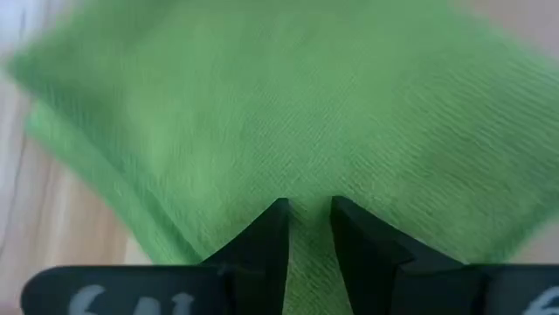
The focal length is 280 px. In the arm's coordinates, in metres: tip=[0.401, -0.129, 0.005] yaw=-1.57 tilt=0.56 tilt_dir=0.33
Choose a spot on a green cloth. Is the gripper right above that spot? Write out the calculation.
Green cloth: pixel (307, 229)
Where the gripper would land: (308, 209)
Error right in the picture ~ -0.001 m
Error up in the picture ~ -0.008 m
Picture right, in the arm's axes = (cos(yaw), sin(yaw)) = (cos(-1.57), sin(-1.57)) = (0.001, -1.000)
Picture up, in the arm's axes = (-sin(yaw), cos(yaw)) = (1.000, 0.001)
Move = error right * picture right + error up * picture up = -0.001 * (0.001, -1.000) + (-0.008) * (1.000, 0.001) = (-0.008, 0.001) m
Goal = tip + move = (0.401, -0.129) + (-0.008, 0.001) = (0.393, -0.128) m
Distance to move = sqrt((-0.008)**2 + 0.001**2) = 0.008 m
Lined up (within 0.02 m)? 0.008 < 0.02, so yes
